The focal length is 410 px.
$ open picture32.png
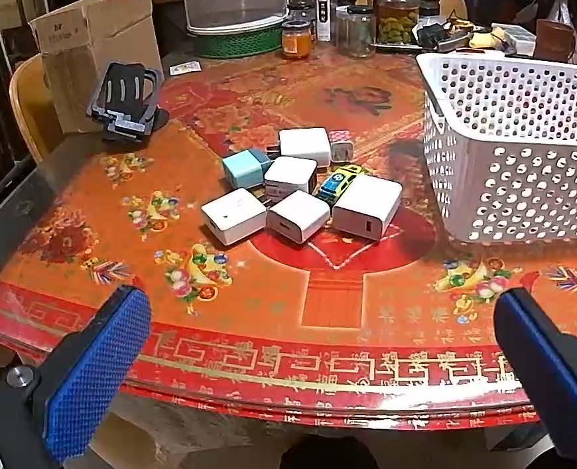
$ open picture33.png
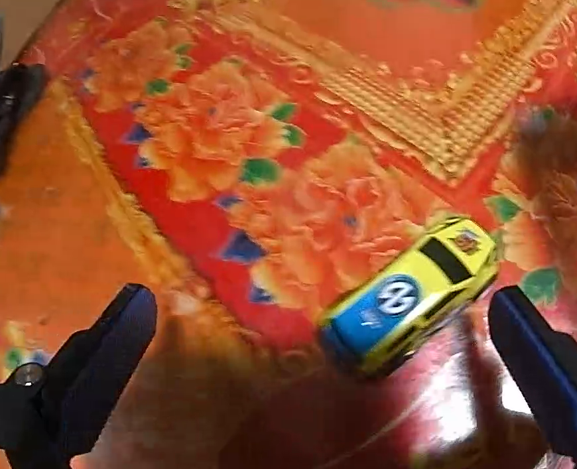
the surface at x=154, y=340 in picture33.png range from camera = 16.0 centimeters
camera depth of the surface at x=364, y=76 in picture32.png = 69.5 centimeters
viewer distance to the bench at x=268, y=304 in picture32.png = 33.6 centimeters
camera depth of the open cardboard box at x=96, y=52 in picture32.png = 50.8 centimeters
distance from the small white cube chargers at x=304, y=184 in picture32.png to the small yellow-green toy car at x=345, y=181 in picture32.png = 4.2 centimeters
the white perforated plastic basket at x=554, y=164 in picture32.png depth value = 27.2 centimeters
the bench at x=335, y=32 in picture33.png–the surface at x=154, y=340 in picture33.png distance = 19.5 centimeters
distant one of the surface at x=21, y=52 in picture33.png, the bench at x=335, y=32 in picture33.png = The surface at x=21, y=52 in picture33.png
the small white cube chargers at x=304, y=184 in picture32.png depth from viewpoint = 40.5 centimeters
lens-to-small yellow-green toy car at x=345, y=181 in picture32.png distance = 40.9 centimeters
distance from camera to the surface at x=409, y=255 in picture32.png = 36.2 centimeters
